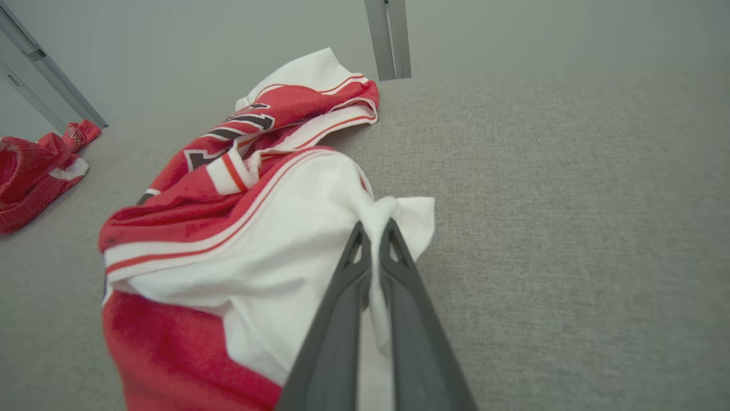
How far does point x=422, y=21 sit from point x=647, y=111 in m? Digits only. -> 0.461
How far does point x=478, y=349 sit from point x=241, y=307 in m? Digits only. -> 0.099
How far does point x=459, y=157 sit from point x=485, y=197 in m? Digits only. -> 0.042
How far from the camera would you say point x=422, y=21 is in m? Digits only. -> 0.549
